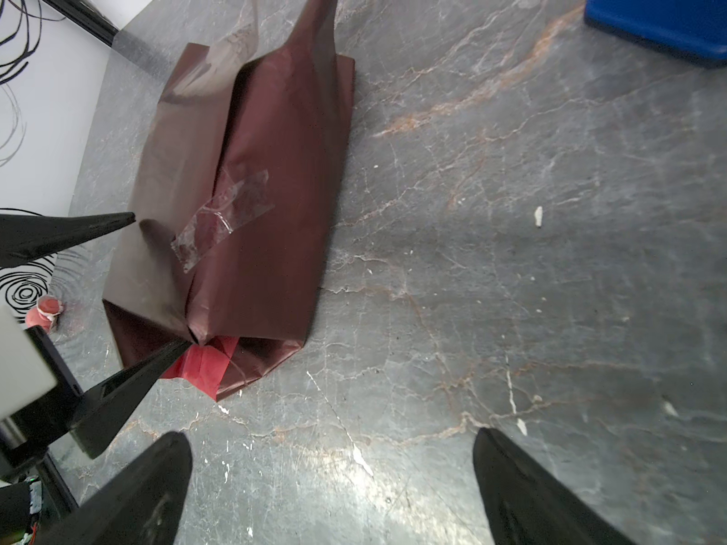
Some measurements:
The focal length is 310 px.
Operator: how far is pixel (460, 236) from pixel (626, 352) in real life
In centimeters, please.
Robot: 8.0 centimeters
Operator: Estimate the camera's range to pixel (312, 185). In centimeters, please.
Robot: 18.2 centimeters
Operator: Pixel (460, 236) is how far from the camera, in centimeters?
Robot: 17.0 centimeters
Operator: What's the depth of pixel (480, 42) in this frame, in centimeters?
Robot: 18.5 centimeters
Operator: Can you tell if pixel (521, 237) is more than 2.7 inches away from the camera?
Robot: yes
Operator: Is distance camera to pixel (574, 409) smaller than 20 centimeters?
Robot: yes
